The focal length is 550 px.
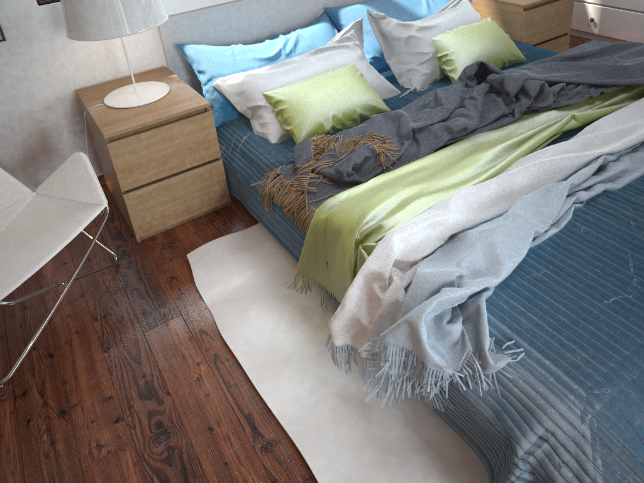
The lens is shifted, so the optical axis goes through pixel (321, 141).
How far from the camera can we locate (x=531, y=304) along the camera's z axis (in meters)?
1.40

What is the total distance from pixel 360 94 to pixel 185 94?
2.46 ft

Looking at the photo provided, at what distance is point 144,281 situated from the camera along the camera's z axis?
2081 mm

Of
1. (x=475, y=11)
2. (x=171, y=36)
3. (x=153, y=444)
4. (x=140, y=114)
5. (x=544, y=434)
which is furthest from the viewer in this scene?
(x=475, y=11)

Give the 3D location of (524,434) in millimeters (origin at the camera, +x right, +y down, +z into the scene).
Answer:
(430, 621, 1167)

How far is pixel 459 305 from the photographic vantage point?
1416mm

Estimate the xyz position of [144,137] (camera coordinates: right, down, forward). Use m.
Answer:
(-0.69, -0.02, 2.14)

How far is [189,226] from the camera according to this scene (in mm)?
2374

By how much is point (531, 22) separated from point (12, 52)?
104 inches

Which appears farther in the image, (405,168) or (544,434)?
(405,168)

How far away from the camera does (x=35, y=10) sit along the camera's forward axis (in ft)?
7.70

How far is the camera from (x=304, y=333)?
177 cm

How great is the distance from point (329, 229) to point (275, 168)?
1.71 feet

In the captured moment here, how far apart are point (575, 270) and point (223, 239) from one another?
1312mm

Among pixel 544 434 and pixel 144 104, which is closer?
pixel 544 434

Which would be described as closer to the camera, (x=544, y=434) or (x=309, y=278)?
(x=544, y=434)

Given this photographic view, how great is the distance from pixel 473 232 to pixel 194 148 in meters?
1.21

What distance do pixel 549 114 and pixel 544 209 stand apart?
2.08 ft

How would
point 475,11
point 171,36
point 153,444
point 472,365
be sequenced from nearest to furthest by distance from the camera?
point 472,365 < point 153,444 < point 171,36 < point 475,11

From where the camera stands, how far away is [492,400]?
49.3 inches

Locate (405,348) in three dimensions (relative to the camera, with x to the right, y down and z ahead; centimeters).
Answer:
(20, 50, 134)

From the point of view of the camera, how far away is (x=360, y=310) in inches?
57.9

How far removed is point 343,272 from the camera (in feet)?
5.42
